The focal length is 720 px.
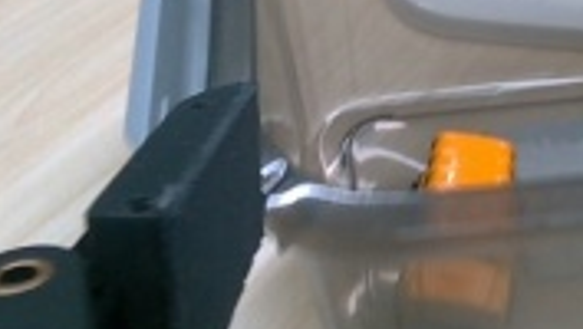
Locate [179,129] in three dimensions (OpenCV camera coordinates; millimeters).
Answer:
(-13, -4, 88)

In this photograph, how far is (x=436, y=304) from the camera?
0.611 ft

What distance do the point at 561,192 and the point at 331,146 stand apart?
175mm

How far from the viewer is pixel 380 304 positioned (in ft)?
0.617

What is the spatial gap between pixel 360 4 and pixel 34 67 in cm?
16.0

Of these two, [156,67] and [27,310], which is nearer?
[27,310]

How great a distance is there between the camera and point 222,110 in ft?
0.302

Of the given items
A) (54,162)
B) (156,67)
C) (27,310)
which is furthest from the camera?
(54,162)

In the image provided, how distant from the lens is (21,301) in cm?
6.6

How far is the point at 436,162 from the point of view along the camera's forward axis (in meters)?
0.249

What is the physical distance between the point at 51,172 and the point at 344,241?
20.1 cm

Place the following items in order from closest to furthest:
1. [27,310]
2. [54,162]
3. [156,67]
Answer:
1. [27,310]
2. [156,67]
3. [54,162]

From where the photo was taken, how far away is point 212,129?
3.42 inches

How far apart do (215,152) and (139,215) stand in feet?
0.050

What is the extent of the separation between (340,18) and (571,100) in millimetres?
114

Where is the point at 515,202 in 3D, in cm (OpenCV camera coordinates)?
(4.2, 0.7, 13.2)

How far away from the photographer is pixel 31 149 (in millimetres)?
314

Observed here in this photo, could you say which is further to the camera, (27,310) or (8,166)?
(8,166)

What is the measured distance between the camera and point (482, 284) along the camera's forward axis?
17.6 centimetres

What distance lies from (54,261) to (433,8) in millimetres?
231

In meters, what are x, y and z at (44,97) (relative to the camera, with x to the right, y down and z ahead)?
(-0.106, -0.031, 0.332)

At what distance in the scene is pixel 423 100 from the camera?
31.1cm
